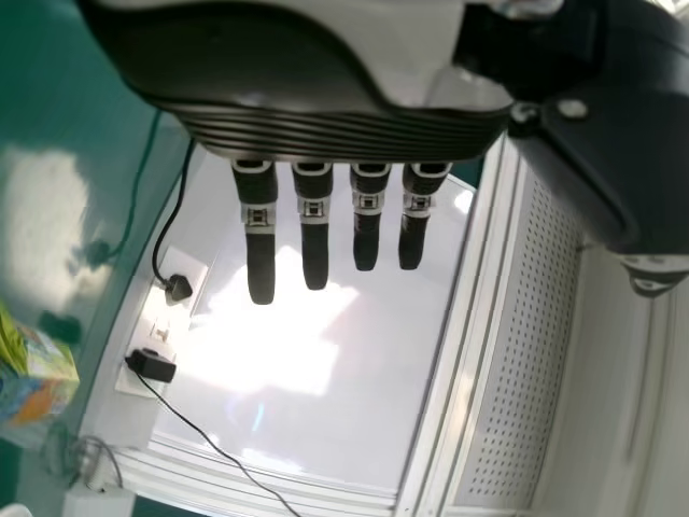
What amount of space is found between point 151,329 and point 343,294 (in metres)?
0.337

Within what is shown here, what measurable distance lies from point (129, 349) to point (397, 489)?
0.536 meters

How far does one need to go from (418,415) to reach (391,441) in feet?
0.237

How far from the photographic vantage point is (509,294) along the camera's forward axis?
2.872 ft

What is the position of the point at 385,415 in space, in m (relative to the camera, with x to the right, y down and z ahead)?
(0.059, 0.307, 0.734)

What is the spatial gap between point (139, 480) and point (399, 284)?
57.3 cm

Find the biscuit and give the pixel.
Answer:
(34, 378)

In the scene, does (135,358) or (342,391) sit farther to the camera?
(342,391)

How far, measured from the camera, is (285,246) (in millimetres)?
716

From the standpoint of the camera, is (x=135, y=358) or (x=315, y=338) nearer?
(x=135, y=358)

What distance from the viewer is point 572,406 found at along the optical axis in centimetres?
85.5

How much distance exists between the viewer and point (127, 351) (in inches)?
20.06

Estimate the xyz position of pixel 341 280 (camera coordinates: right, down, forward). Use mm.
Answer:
(-21, 58, 750)

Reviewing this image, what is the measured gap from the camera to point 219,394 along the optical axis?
630 mm

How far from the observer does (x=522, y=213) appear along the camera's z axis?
3.072ft

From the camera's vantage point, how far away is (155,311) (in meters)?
0.547

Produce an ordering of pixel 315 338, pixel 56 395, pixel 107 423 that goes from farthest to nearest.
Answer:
pixel 315 338 > pixel 107 423 > pixel 56 395

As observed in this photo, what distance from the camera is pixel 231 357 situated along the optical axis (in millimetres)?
650
